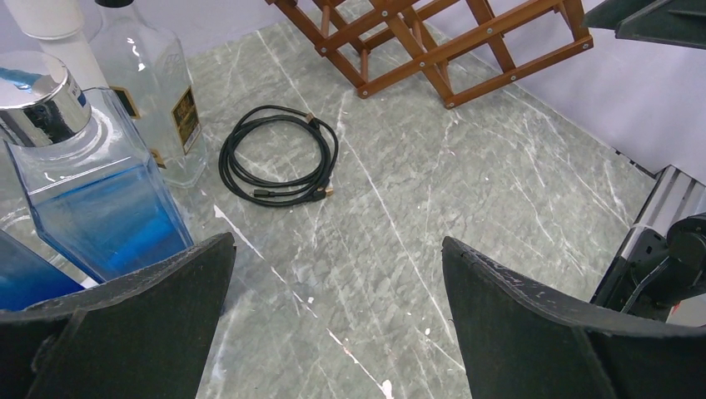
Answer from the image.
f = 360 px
How far is the blue bottle seen at (109, 207) from where the picture was taken?
That's 0.186 m.
How far off is the blue bottle seen at (109, 207) from pixel (476, 304)?
Estimated: 0.184 m.
Can you tell how far pixel (256, 191) is from the camera?
About 0.473 m.
Could you check if pixel (476, 304) is closer to the camera than 0.2 m? True or false?
True.
Find the depth of pixel (152, 209).
Around 0.208 m.
Please report the distance between the lens and pixel (35, 161).
Maybe 0.156 m.
what is distance between pixel (27, 130) and pixel (256, 191)
The distance is about 0.330 m.
